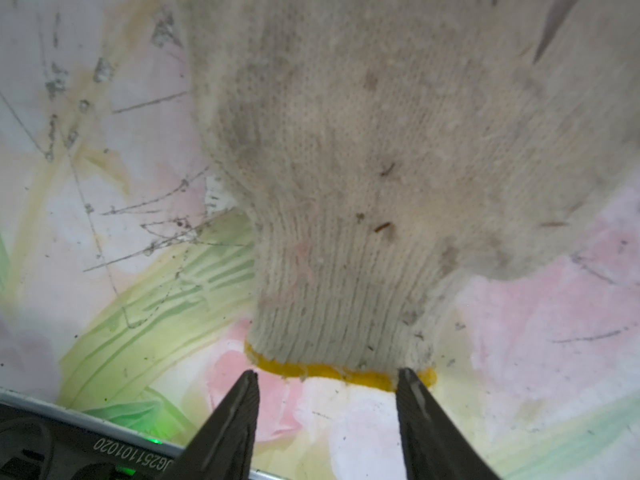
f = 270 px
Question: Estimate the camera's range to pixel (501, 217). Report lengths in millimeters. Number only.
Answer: 73

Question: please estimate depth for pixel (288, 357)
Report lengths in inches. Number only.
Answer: 4.1

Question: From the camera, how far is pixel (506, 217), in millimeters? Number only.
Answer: 73

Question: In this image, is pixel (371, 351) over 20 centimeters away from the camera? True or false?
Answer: False.

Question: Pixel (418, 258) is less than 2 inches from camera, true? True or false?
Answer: False.

